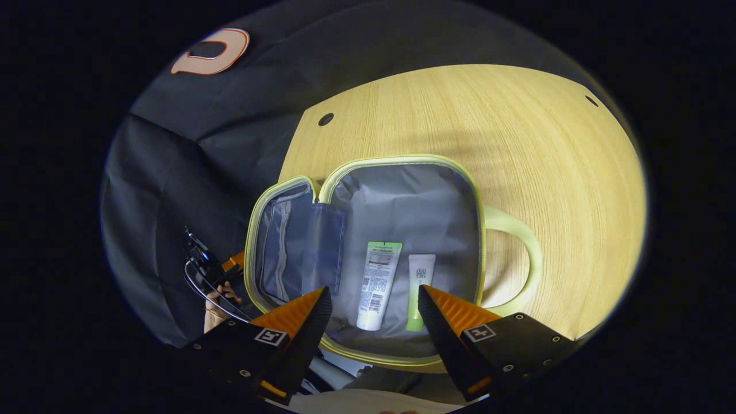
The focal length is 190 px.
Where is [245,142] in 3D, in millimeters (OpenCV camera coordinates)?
(-455, -289, 524)

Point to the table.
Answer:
[517,126]

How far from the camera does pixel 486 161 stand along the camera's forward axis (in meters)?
0.247

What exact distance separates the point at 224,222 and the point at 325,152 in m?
0.580

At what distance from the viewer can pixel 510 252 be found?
196 millimetres

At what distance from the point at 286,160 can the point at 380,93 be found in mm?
351

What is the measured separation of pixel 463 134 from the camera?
276 mm

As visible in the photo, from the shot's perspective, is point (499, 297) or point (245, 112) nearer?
point (499, 297)

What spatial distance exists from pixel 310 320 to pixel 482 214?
0.616 ft

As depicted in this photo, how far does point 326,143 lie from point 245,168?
426 millimetres

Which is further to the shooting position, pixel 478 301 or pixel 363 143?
pixel 363 143

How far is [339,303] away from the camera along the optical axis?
26.3cm

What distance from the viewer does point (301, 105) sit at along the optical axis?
1.556 feet

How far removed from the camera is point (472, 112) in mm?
276

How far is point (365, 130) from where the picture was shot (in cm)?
38.6

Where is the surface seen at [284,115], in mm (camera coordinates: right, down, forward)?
(-283, -368, 493)

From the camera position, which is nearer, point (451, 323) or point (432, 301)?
point (451, 323)

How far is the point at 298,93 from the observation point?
1.359 ft
